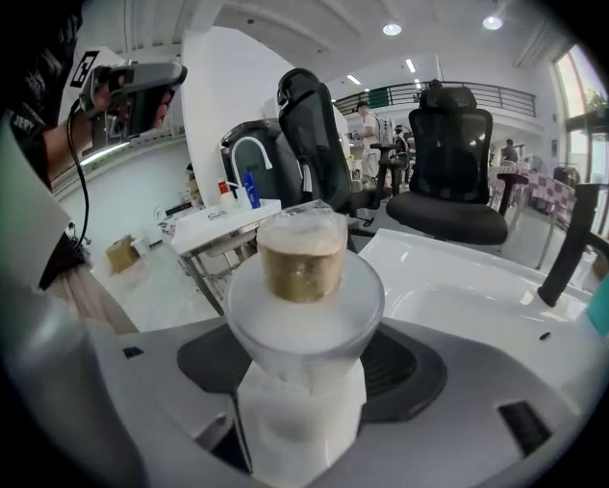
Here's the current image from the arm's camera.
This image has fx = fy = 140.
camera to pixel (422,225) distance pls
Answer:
Estimated at 459 mm.
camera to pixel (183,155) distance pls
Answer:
Estimated at 2958 mm.
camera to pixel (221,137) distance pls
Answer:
Estimated at 1021 mm.
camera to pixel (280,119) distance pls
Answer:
Estimated at 745 mm.
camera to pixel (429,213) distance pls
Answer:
Estimated at 457 mm.
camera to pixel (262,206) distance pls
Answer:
Estimated at 722 mm.
